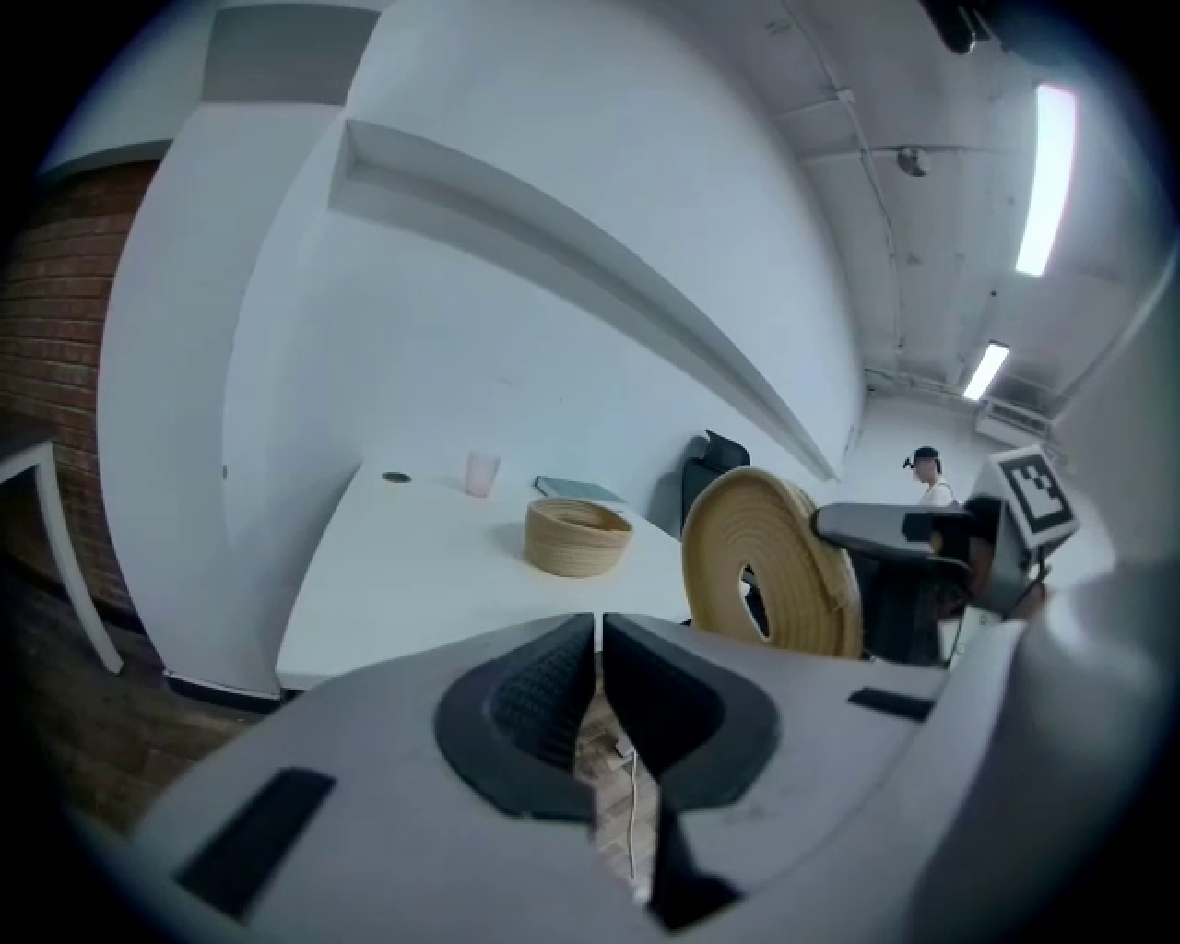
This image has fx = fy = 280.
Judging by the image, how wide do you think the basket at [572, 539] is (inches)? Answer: 6.9 inches
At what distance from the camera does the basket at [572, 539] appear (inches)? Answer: 16.8 inches
